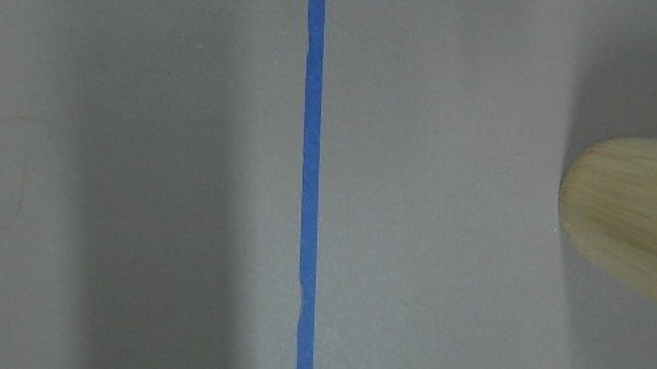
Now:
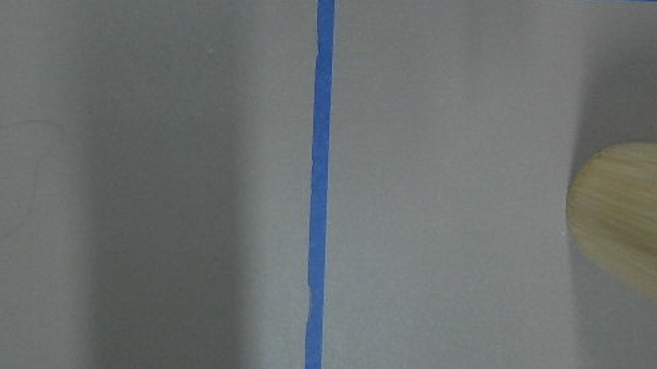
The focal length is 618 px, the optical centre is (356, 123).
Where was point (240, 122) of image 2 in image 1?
[230, 118]
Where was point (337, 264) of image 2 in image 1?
[329, 260]
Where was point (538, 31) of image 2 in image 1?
[530, 26]
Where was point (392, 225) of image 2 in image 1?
[384, 221]
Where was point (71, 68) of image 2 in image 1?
[60, 65]
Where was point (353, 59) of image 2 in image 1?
[345, 55]
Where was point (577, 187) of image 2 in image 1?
[569, 183]
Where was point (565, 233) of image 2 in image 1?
[557, 228]
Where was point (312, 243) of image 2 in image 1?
[304, 240]
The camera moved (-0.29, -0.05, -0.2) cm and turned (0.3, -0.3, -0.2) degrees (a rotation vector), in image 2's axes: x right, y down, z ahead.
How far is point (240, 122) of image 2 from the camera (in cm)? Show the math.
Same point in image 1: (230, 118)
Lens distortion: small
Without the rotation = (230, 118) rotated by (-0.3, 0.3, 0.2) degrees = (233, 121)
Parallax in x = 233 - 240 = -7 px, too small to triangulate
Estimated depth ≈ 36.7 cm
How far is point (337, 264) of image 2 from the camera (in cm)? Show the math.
Same point in image 1: (329, 260)
Lens distortion: small
Without the rotation = (329, 260) rotated by (-0.3, 0.3, 0.2) degrees = (332, 263)
Parallax in x = 332 - 337 = -5 px, too small to triangulate
Estimated depth ≈ 37.1 cm
